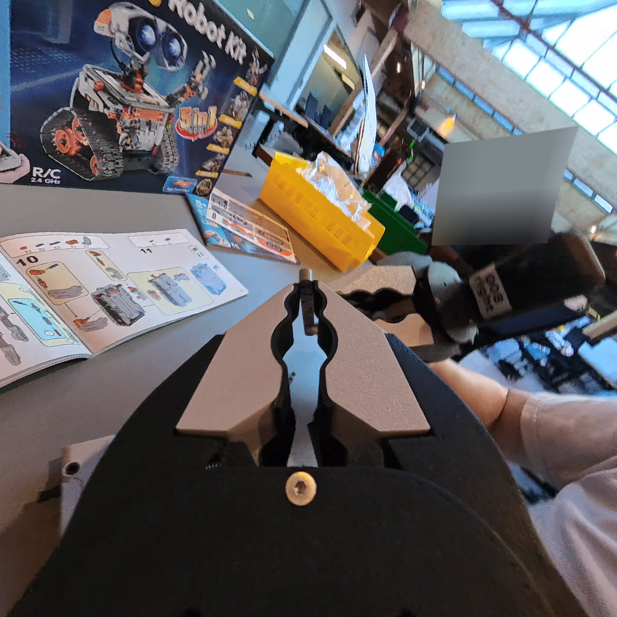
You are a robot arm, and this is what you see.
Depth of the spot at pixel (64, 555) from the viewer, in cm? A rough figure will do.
5 centimeters
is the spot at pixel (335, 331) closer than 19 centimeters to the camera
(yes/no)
yes
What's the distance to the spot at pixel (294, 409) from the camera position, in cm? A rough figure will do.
26 centimeters
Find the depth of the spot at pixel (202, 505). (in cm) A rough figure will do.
5 centimeters
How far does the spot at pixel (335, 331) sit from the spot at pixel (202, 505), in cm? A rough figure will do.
6 centimeters
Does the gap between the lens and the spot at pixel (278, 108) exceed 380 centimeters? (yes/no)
no
